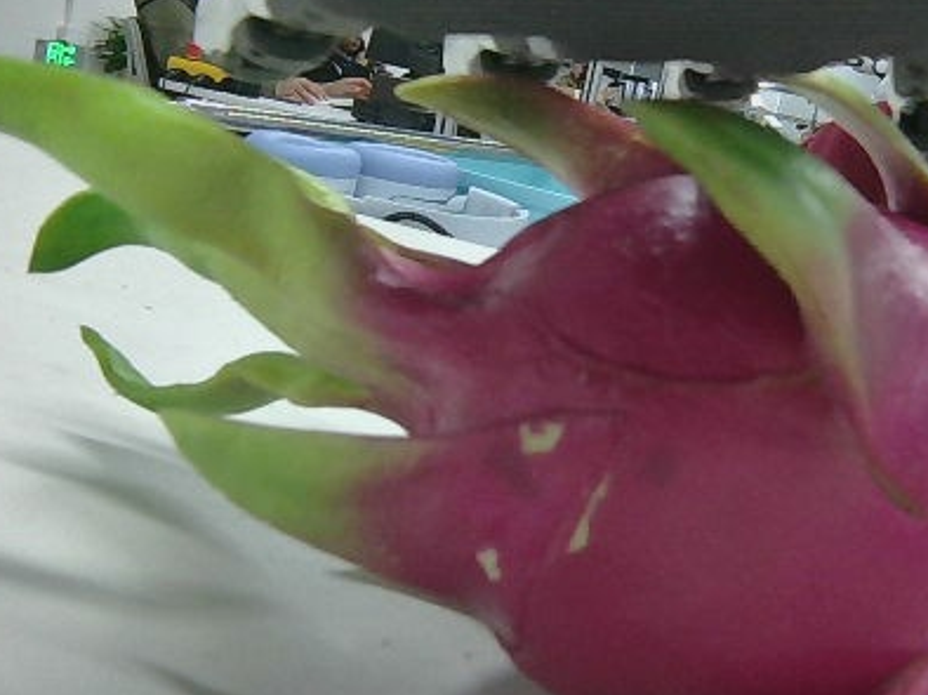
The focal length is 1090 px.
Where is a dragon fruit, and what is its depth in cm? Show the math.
Location: (757, 458)
Opposite edges: (332, 551), (668, 105)
Span in pixels = √((668 − 332)² + (551 − 105)²) = 558 px
Real span ≈ 7.4 cm
Distance = focal length × real span / span in pixels = 1090 × 7.4 / 558 = 14.5 cm
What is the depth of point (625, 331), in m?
0.135
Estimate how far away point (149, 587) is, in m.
0.210
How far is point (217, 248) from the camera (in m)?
0.147
